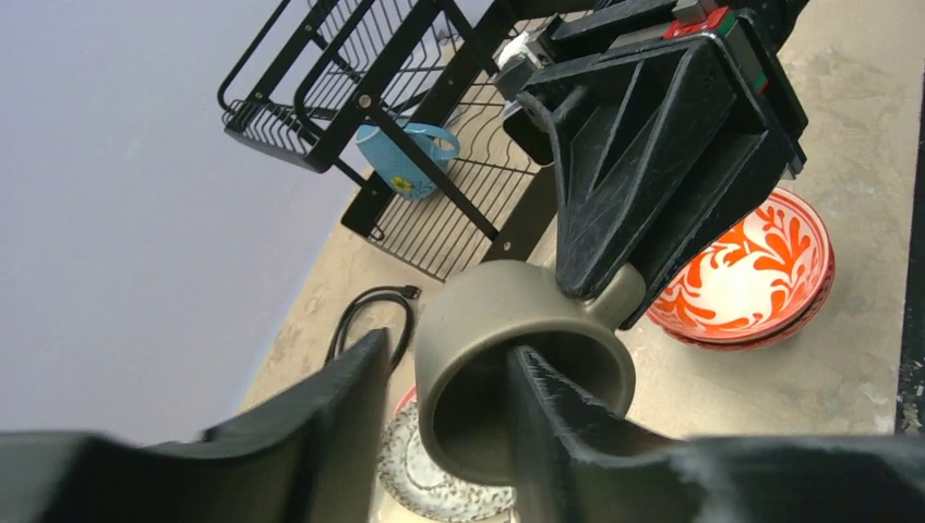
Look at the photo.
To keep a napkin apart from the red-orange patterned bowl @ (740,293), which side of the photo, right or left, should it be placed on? Left.
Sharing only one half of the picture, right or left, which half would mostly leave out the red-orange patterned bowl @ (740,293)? Left.
